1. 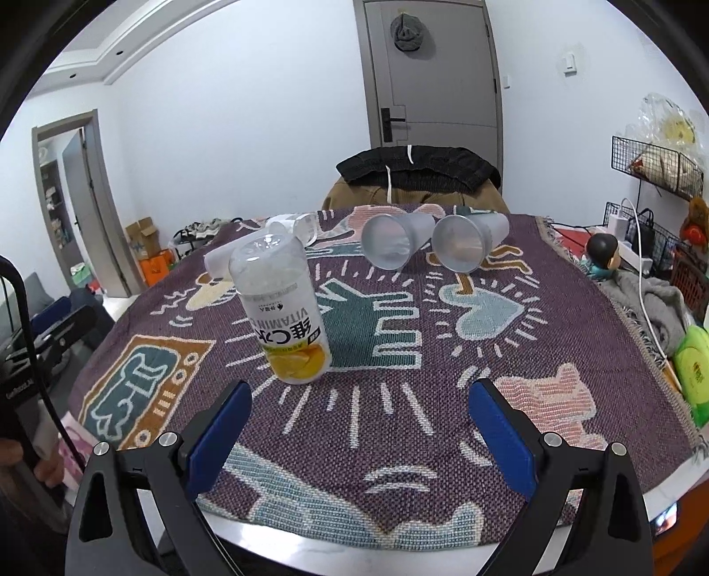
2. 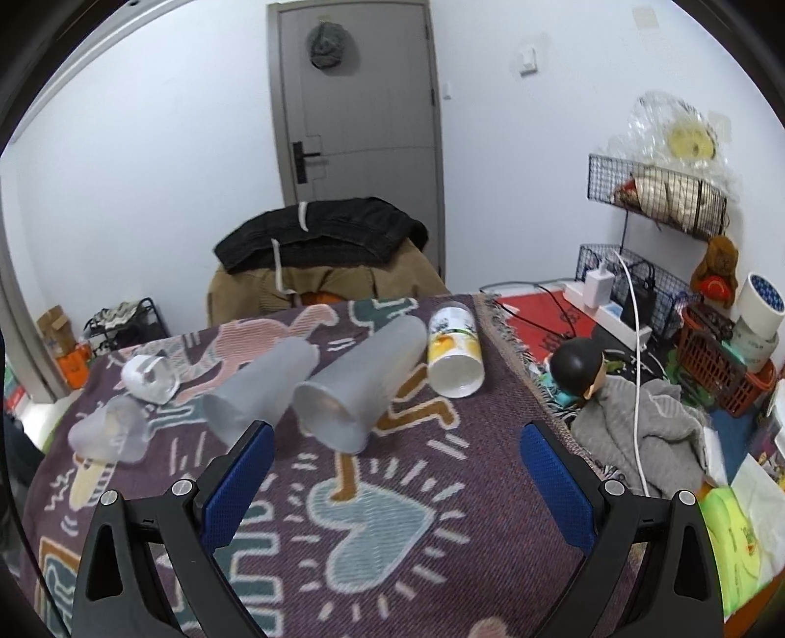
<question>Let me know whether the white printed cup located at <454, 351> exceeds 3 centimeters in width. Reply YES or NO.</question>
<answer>YES</answer>
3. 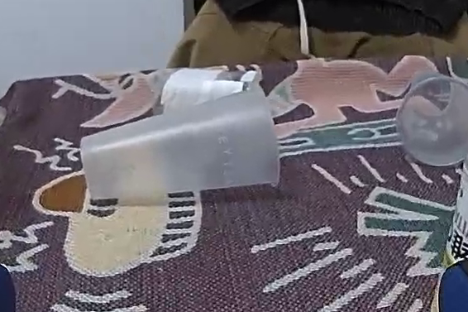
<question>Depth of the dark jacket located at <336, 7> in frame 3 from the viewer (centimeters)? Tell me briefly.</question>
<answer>Estimated at 85.6 centimeters.</answer>
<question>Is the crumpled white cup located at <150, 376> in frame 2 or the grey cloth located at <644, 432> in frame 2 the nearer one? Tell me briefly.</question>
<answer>It looks like the grey cloth is nearer.</answer>
